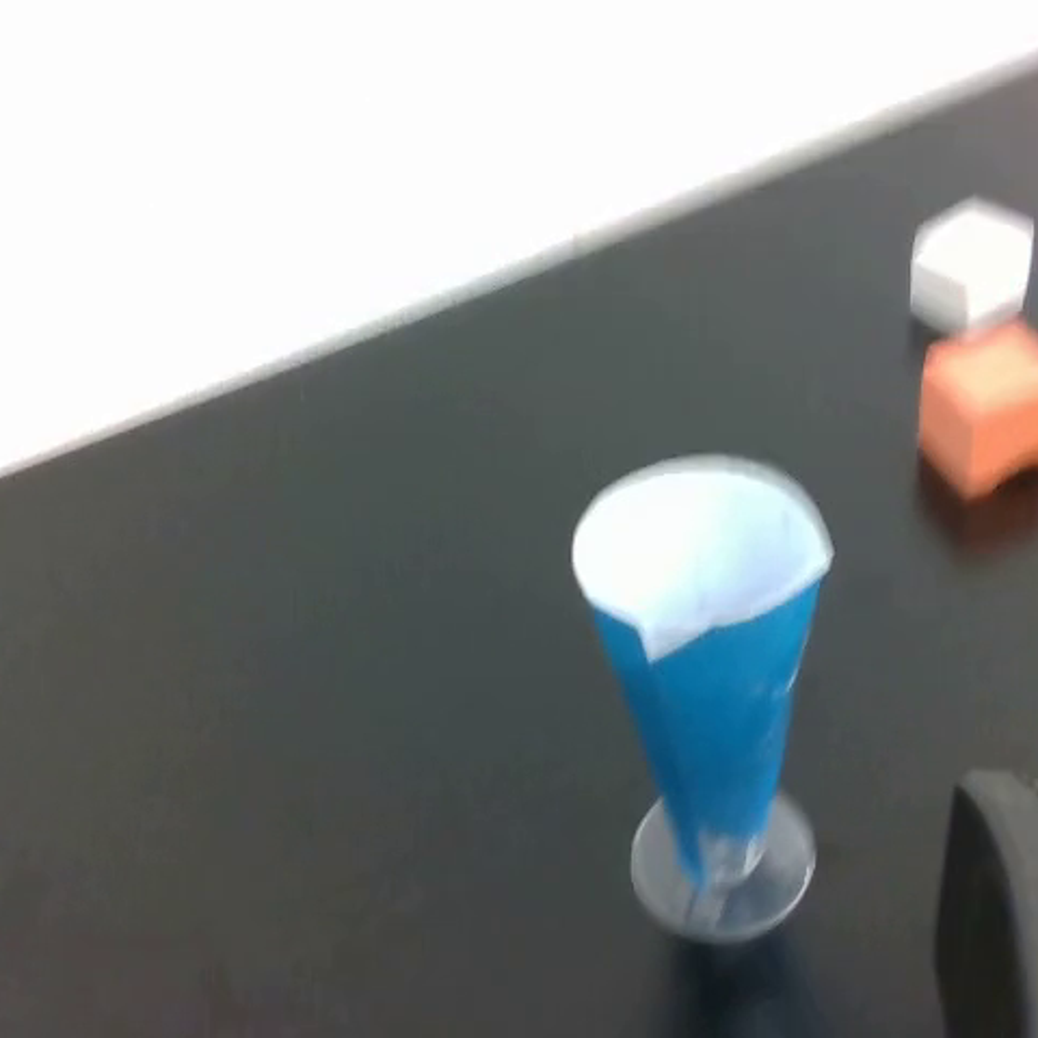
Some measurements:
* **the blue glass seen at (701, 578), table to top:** 5.2 inches
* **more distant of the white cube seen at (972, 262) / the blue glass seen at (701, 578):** the white cube
